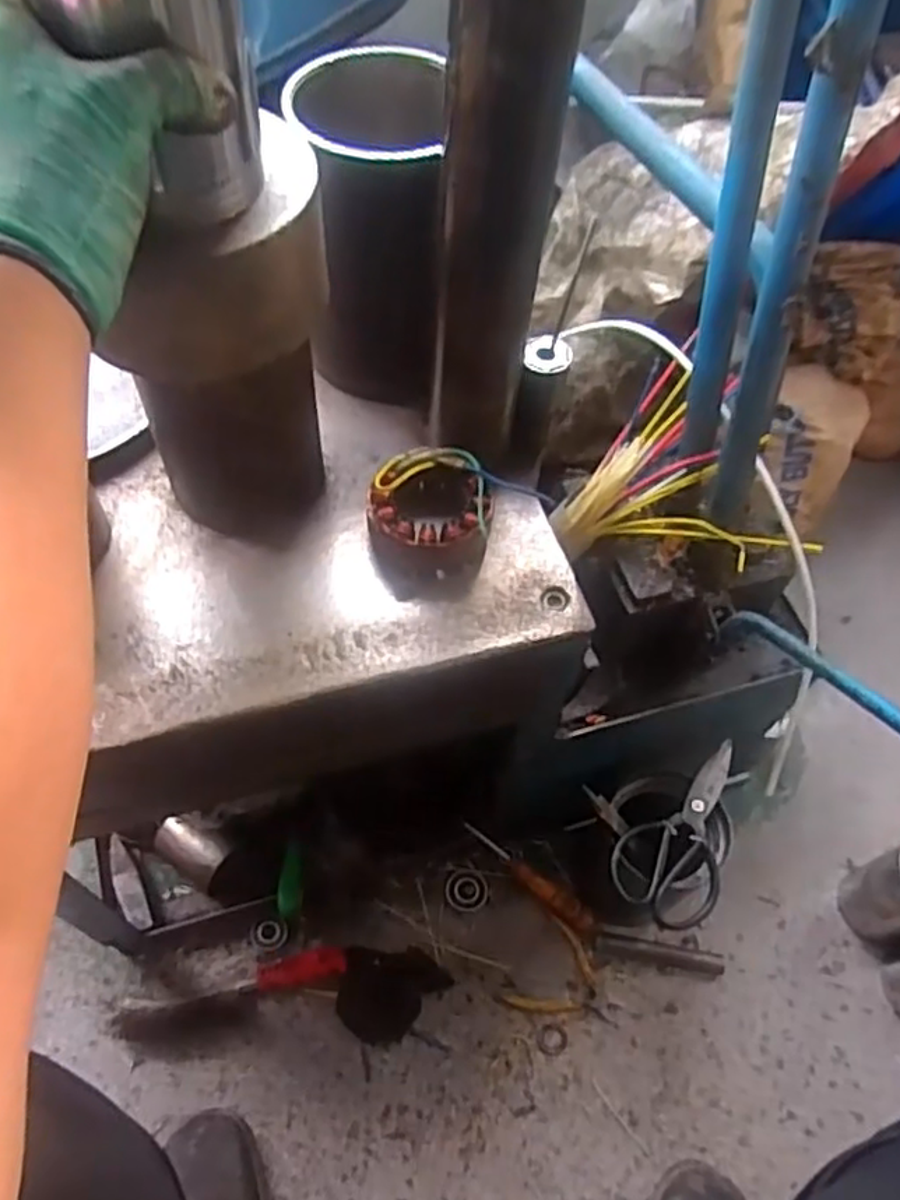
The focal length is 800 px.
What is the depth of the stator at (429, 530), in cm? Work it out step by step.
Edge pixels: (430, 447), (430, 594)
Real size across the view ≈ 10.4 cm
Apparent size = 594 − 447 = 147 px
Distance = focal length × real size ÷ apparent size = 800 × 10.4 ÷ 147 = 56.6 cm
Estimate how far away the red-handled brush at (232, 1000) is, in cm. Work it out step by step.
Edge pixels: (116, 1036), (347, 965)
Real size across the view ≈ 25.3 cm
Apparent size = √((347 − 116)² + (1036 − 965)²) = 242 px
Distance = focal length × real size ÷ apparent size = 800 × 25.3 ÷ 242 = 83.6 cm
